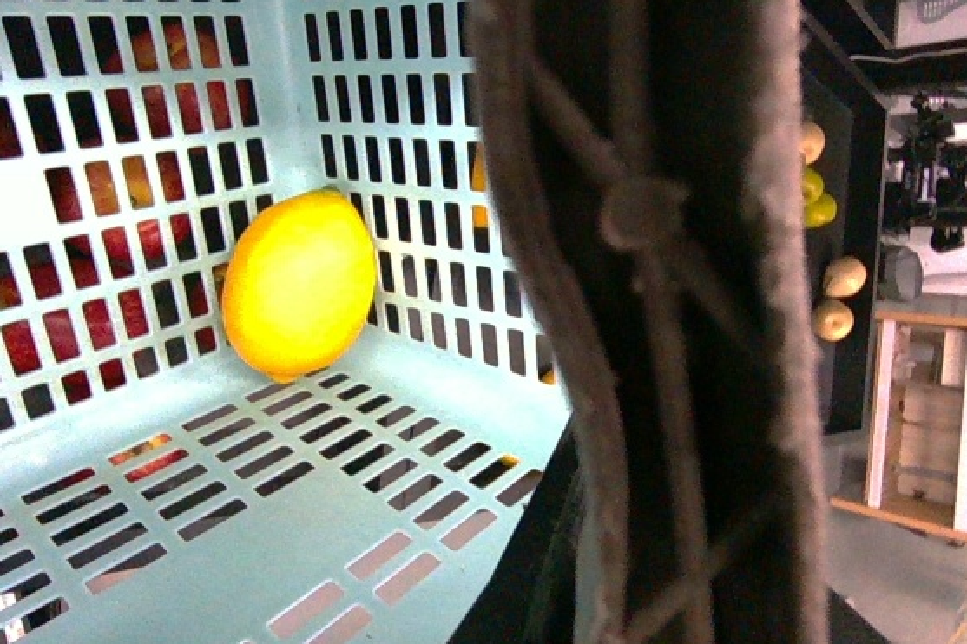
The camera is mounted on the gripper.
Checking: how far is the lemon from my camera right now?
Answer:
30.9 cm.
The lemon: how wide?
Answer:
7.3 cm.
